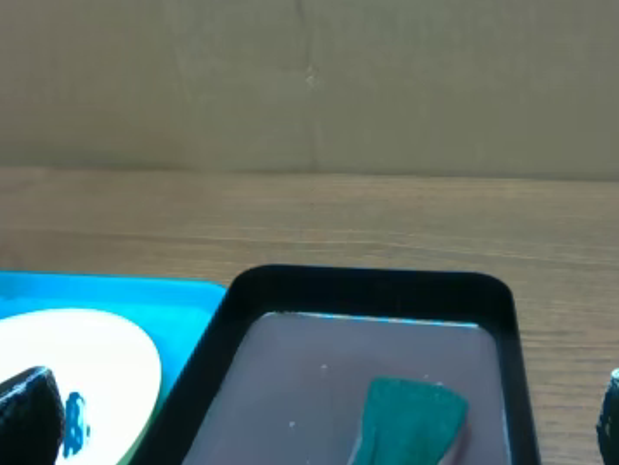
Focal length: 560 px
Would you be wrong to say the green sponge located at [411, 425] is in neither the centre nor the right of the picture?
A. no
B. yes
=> B
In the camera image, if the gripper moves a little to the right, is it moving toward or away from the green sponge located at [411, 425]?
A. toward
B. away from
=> A
